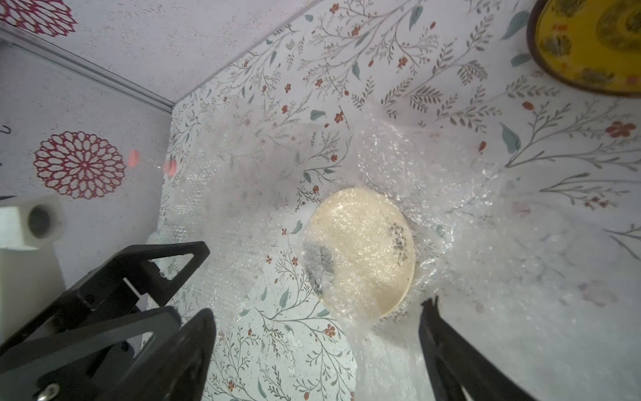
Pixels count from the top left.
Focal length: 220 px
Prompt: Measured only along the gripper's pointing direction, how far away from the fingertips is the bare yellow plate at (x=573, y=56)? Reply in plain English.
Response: In the pointing direction, the distance still to close between the jaws and the bare yellow plate at (x=573, y=56) is 0.168 m.

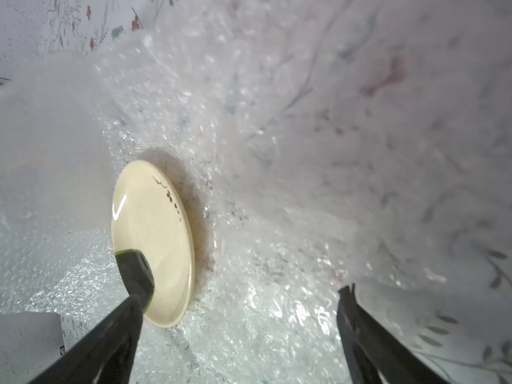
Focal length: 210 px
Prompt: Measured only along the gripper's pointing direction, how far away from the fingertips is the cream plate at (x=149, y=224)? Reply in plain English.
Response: In the pointing direction, the distance still to close between the jaws and the cream plate at (x=149, y=224) is 0.125 m.

